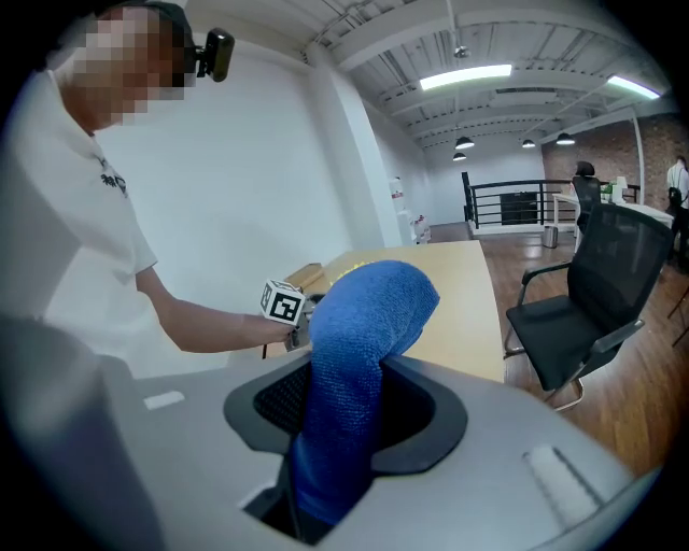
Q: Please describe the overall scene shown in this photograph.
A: A gripper holds a piece of fabric above a light wooden table, while a person in a white shirt stands on the left with the face pixelated. Behind them is an open office with mesh-backed chairs, a wooden floor, a black railing and a brick wall. Ceiling lights illuminate the room, and another person stands at the far right.
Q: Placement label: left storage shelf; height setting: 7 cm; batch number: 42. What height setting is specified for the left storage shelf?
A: The specified height setting is 7 cm.
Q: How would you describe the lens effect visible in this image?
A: Wide-angle fisheye distortion with dark corners.
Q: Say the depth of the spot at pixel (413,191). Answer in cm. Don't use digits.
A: Three hundred forty centimetres.
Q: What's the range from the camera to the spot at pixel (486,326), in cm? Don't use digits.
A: Thirty-four centimetres.
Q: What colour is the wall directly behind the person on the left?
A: The wall behind the person is white.
